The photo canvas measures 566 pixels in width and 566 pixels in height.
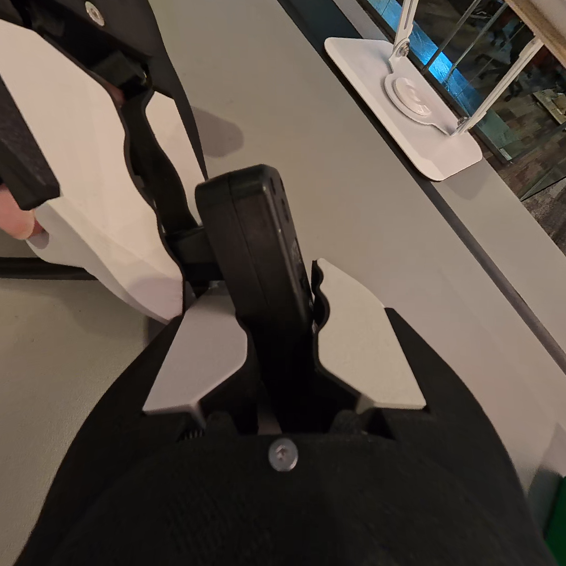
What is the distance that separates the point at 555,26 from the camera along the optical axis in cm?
16.5

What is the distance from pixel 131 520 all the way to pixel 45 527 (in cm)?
1.7

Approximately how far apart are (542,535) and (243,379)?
25.9 centimetres

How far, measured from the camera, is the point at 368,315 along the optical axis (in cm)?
9.2

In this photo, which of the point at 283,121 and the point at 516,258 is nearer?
the point at 283,121

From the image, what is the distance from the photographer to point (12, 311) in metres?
0.116

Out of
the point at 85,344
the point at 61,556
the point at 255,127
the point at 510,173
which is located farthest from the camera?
the point at 510,173

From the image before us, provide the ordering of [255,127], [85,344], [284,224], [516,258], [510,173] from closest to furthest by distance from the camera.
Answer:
[284,224]
[85,344]
[255,127]
[516,258]
[510,173]

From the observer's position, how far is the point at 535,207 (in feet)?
6.808

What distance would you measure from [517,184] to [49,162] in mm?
3048

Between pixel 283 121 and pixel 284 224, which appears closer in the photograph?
pixel 284 224

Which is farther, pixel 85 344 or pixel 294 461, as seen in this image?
pixel 85 344

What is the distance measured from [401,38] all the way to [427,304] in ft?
1.156

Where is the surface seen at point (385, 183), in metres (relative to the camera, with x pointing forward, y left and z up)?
(0.248, -0.104, 0.101)

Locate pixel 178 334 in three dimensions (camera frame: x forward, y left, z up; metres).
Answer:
(0.086, 0.036, -0.017)

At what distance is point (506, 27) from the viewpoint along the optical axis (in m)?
3.011

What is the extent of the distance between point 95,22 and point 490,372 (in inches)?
12.16

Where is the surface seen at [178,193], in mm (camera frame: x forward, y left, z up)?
(109, 46, 39)

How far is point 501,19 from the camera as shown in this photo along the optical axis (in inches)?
120.03

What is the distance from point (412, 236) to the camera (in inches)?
9.20

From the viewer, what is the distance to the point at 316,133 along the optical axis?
23.8 centimetres

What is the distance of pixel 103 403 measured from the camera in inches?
2.54

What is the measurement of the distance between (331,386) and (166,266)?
6.9cm
